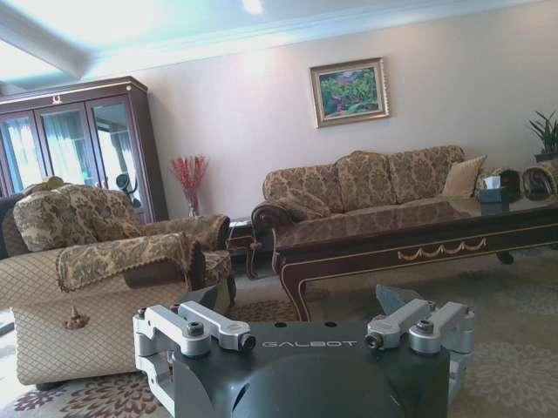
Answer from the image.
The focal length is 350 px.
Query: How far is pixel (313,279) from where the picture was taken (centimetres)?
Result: 176.6cm.
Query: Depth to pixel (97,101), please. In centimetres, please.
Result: 333.1cm.
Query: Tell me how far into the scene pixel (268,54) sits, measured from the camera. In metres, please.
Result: 3.666m.
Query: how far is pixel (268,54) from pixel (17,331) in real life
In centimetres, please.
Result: 327.7cm.
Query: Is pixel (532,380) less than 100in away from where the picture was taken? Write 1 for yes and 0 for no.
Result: 1
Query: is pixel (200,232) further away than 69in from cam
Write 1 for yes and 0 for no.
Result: 1
